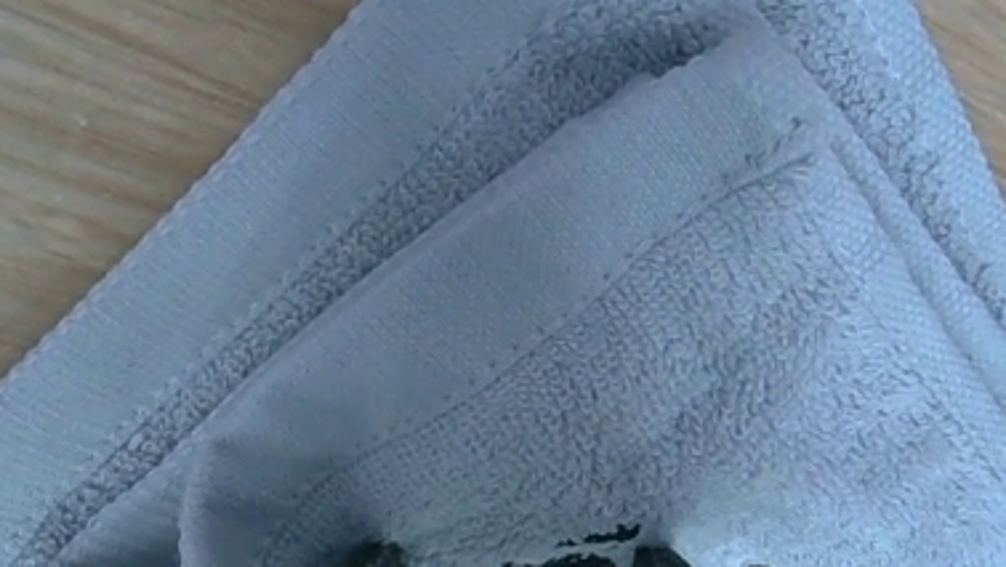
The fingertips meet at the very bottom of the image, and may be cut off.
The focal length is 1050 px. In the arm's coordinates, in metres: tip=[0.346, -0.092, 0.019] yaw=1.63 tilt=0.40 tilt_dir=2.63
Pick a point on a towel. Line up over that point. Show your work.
Towel: at (616, 246)
Where the gripper would land: (521, 564)
Error right in the image: about 0.012 m
Error up in the image: about 0.046 m
Image right, in the arm's axes = (cos(yaw), sin(yaw)) = (cos(1.63), sin(1.63)) = (-0.059, 0.998)
Image up, in the arm's axes = (-sin(yaw), cos(yaw)) = (-0.998, -0.059)
Move = error right * image right + error up * image up = 0.012 * (-0.059, 0.998) + 0.046 * (-0.998, -0.059) = (-0.047, 0.009) m
Target = tip + move = (0.346, -0.092) + (-0.047, 0.009) = (0.299, -0.083) m
Length of the move = sqrt((-0.047)^2 + 0.009^2) = 0.048 m
Lined up to begin with (within 0.02 m)? 0.048 >= 0.02, so no
